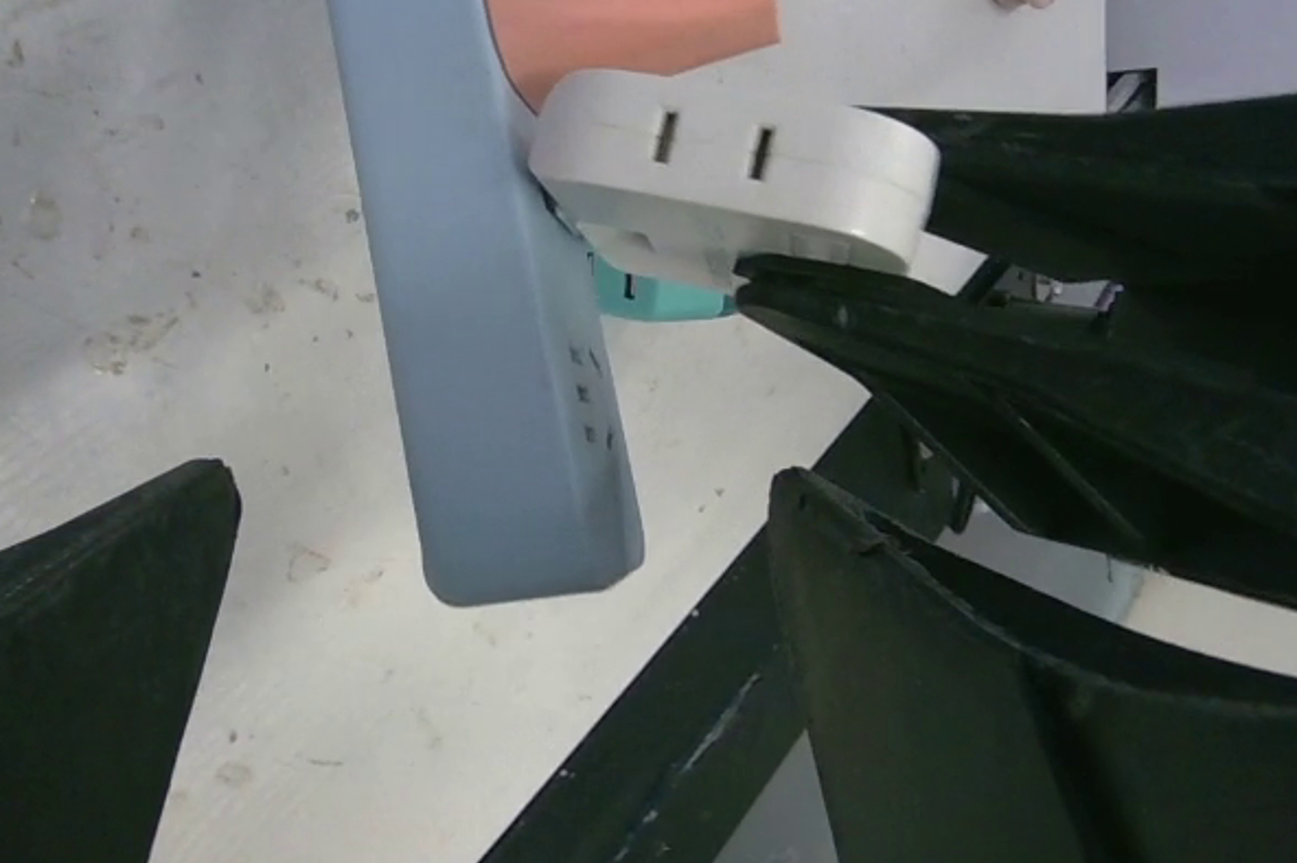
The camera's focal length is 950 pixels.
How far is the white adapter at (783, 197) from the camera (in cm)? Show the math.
Actual span ~ 5.4 cm
Endpoints: (530, 159), (926, 219)
Apparent span = sqrt((926 - 530)**2 + (219 - 159)**2) = 401 px
Distance = focal length * actual span / apparent span = 950 * 5.4 / 401 = 12.8 cm
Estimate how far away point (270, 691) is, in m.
0.260
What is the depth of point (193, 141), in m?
0.218
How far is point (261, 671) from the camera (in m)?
0.256
